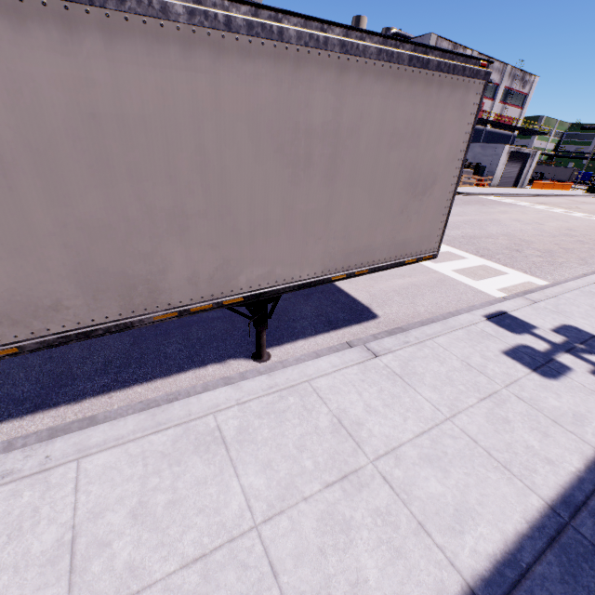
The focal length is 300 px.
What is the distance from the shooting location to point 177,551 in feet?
7.32

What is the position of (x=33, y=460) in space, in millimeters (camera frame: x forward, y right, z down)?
(2693, -2395, 1477)

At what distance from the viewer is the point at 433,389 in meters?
4.05

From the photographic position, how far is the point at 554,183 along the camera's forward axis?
1793 inches

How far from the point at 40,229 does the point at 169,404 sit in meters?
2.12

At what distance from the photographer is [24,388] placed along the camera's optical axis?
148 inches

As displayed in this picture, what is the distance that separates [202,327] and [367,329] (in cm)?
308

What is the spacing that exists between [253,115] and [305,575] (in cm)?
389

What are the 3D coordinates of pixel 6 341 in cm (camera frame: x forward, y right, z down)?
(270, -265, 40)

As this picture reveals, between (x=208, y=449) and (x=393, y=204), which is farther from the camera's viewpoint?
(x=393, y=204)

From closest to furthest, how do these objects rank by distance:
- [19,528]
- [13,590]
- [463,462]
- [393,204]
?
[13,590] < [19,528] < [463,462] < [393,204]

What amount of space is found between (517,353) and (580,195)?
5371 cm

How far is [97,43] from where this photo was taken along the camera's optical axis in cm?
216

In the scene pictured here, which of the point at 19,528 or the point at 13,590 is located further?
the point at 19,528

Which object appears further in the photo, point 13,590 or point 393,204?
point 393,204

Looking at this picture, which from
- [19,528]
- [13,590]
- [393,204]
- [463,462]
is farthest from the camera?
[393,204]

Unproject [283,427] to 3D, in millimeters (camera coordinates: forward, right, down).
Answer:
(3287, -159, 1433)

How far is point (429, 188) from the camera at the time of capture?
4.54 meters

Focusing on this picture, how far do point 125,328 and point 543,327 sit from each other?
286 inches

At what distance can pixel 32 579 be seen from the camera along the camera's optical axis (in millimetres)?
2021

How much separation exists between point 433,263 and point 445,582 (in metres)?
8.75

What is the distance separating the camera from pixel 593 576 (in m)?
2.34

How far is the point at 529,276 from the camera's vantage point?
30.9 feet
